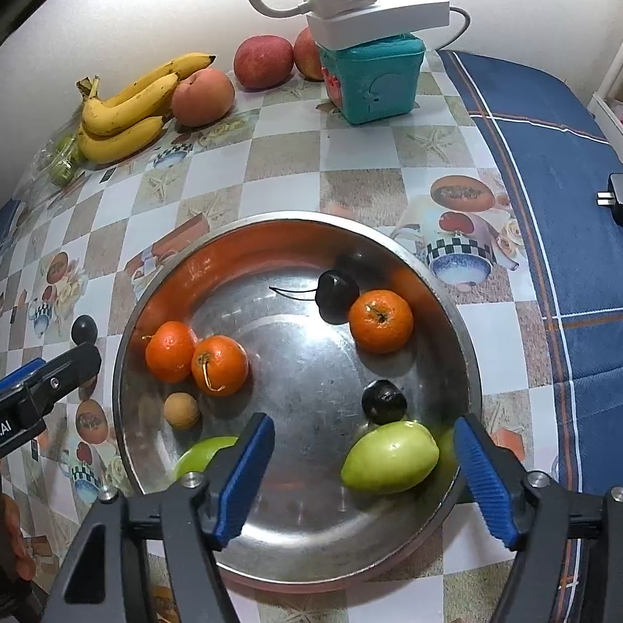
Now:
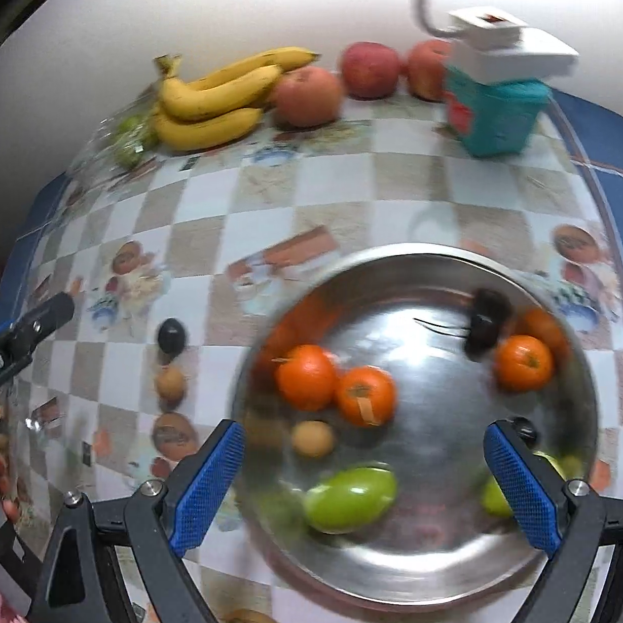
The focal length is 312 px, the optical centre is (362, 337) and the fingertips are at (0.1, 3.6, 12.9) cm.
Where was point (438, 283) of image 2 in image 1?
[295, 249]
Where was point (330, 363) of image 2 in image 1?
[190, 336]
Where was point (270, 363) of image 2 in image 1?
[141, 342]
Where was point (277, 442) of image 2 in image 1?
[156, 417]
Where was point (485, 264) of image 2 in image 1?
[332, 222]
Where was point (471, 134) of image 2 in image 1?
[345, 103]
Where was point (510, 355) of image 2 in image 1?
[359, 311]
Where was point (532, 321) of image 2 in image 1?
[389, 274]
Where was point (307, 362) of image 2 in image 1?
[166, 336]
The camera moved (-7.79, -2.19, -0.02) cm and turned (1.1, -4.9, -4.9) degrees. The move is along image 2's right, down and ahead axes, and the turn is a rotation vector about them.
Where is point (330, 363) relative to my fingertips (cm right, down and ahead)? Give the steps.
Same point in image 1: (190, 336)
Lens distortion: too large to triangulate
Depth ~ 18.4 cm
Right of the camera = (x - centre x) * depth / focal length = (330 - 362) * 18.4 / 312 = -1.9 cm
Down from the camera = (y - centre y) * depth / focal length = (363 - 337) * 18.4 / 312 = 1.5 cm
Offset = (right, down, depth) - fingertips = (-1.9, 1.5, 18.4) - (0.1, 3.6, 12.9) = (-2.0, -2.1, 5.5) cm
Would the fingertips close on that exact spot? no
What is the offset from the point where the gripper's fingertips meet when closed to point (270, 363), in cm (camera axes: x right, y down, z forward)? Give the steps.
Same point in image 1: (141, 342)
Lens distortion: too large to triangulate
Depth ~ 19.3 cm
Right of the camera = (x - centre x) * depth / focal length = (270 - 362) * 19.3 / 312 = -5.7 cm
Down from the camera = (y - centre y) * depth / focal length = (363 - 337) * 19.3 / 312 = 1.6 cm
Offset = (right, down, depth) - fingertips = (-5.7, 1.6, 19.3) - (0.1, 3.6, 12.9) = (-5.8, -2.0, 6.4) cm
Would the fingertips close on that exact spot? no
